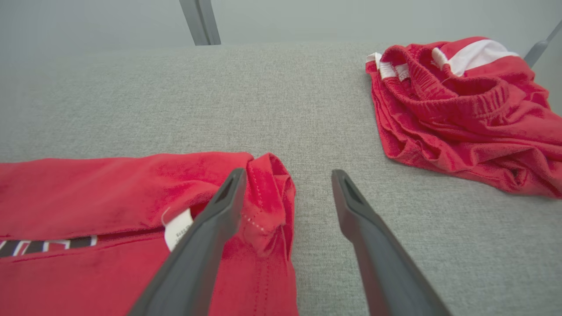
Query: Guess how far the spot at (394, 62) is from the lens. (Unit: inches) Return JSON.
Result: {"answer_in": 8.5}
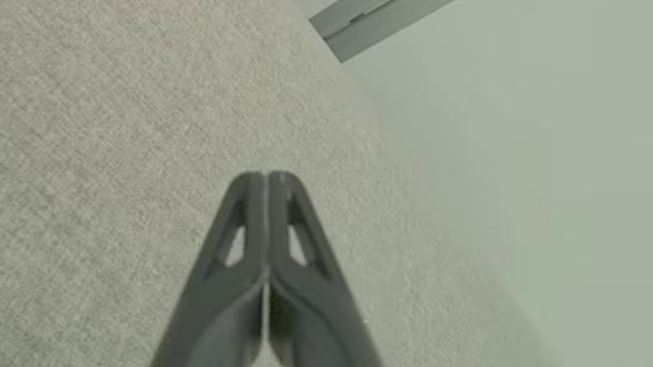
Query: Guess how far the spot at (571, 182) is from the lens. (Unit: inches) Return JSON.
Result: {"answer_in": 34.2}
